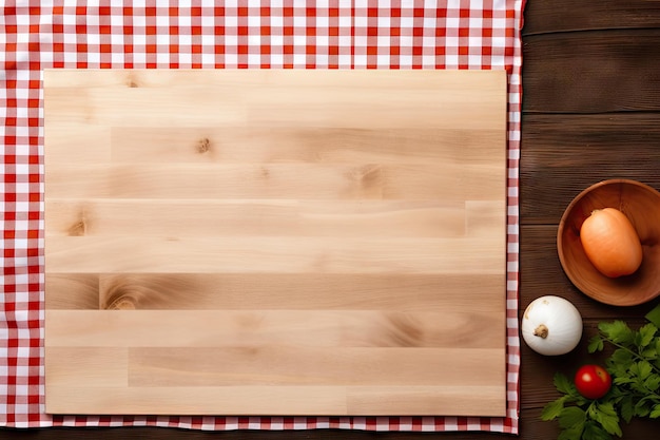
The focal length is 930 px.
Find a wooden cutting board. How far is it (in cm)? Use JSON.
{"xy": [275, 241], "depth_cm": 94.3}
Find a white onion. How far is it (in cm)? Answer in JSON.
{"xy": [551, 325], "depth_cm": 92.9}
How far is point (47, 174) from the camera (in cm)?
94.2
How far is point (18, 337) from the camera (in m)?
0.96
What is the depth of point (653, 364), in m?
0.93
